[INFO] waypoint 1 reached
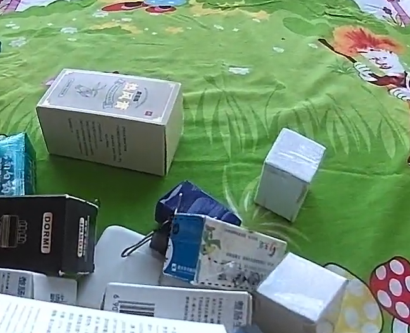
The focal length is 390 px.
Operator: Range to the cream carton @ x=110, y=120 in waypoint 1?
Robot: around 256 millimetres
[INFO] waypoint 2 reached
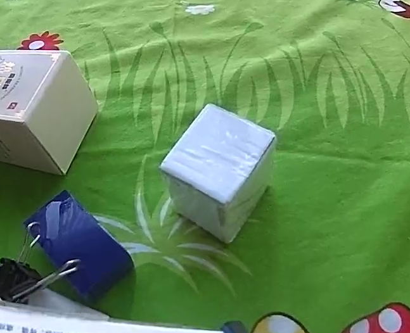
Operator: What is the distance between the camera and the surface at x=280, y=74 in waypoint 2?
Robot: around 238 millimetres
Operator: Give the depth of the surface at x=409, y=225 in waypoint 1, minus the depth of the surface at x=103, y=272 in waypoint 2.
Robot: 127 millimetres
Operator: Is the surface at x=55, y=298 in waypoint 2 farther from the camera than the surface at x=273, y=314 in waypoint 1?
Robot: no
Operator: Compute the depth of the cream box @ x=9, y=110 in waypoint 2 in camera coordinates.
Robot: around 173 millimetres
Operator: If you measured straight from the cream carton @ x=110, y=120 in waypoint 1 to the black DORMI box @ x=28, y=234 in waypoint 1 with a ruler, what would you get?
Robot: around 107 millimetres
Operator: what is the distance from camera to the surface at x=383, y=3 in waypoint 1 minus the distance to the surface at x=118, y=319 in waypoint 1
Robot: around 444 millimetres
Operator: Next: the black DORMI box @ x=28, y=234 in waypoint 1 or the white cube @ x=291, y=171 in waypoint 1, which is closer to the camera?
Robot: the black DORMI box
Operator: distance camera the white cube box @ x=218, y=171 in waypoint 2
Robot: around 156 millimetres
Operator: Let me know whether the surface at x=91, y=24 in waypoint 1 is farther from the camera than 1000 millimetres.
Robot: no
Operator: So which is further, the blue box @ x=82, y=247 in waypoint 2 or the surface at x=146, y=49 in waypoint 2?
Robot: the surface at x=146, y=49 in waypoint 2
